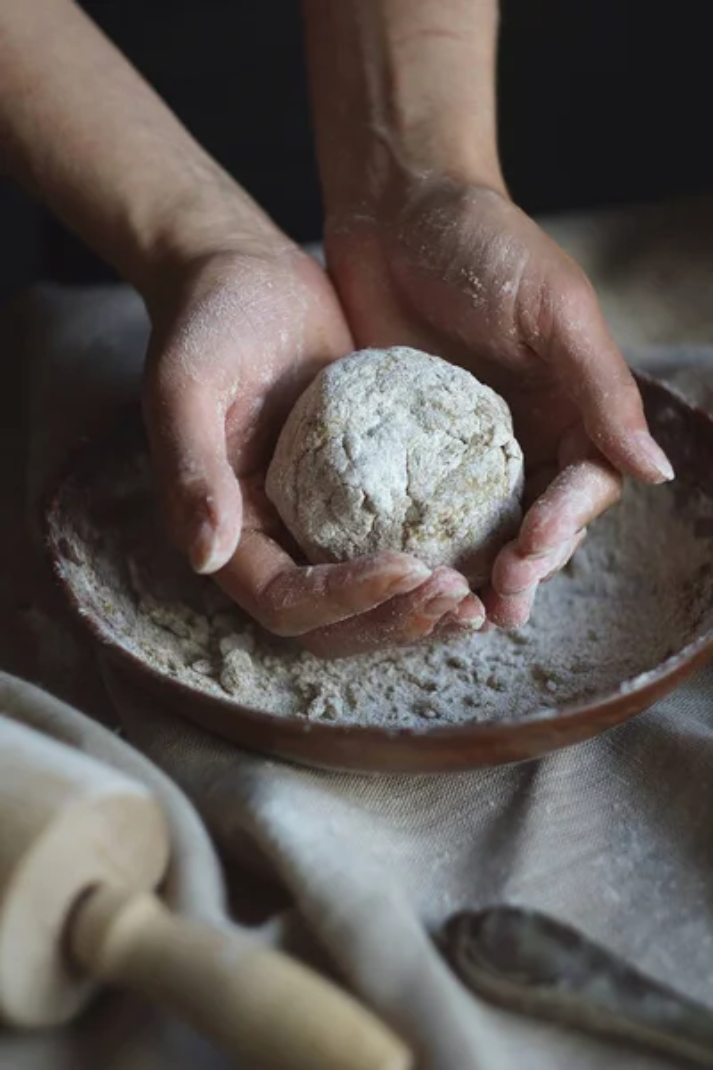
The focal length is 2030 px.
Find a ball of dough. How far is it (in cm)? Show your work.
Position in the image: (398, 464)
Edges: (278, 443), (521, 484)
Apparent span = sqrt((521 - 278)^2 + (484 - 443)^2) = 246 px
Actual span ≈ 8.5 cm
Distance from the camera = focal length * actual span / apparent span = 2030 * 8.5 / 246 = 70.1 cm
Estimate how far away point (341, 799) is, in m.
0.657
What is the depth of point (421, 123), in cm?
81.5
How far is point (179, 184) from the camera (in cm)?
79.6
